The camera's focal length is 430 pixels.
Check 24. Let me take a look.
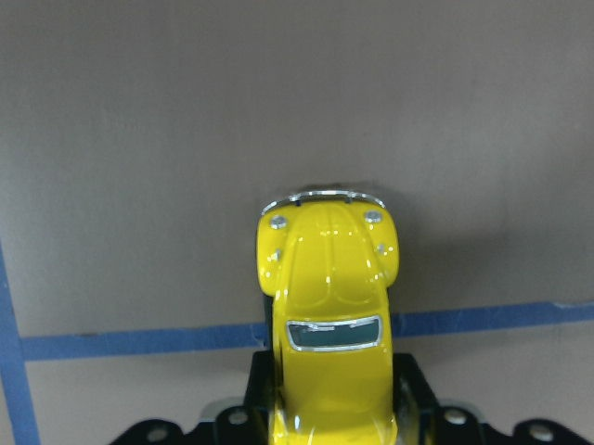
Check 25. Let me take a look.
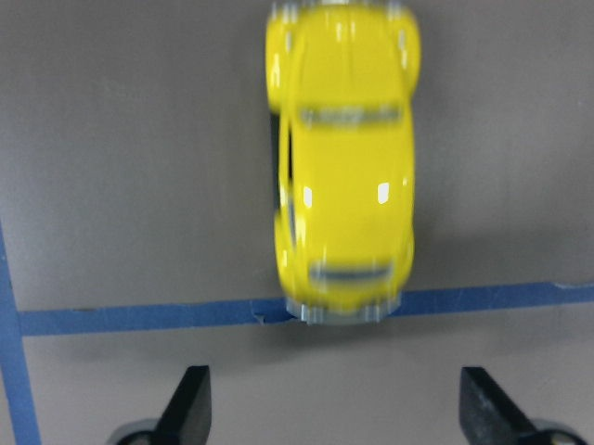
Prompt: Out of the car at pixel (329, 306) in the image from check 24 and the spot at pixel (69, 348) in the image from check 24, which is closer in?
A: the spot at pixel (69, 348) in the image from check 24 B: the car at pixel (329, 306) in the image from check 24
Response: B

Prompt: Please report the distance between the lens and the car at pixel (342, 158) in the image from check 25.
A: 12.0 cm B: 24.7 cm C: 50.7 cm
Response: A

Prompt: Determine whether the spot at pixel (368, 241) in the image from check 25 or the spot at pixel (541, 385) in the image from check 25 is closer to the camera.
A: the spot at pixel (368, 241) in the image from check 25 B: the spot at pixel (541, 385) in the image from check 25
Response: A

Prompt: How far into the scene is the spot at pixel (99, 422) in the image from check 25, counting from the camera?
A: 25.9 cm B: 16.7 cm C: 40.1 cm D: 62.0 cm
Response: B

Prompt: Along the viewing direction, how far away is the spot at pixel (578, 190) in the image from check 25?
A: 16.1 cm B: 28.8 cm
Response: A

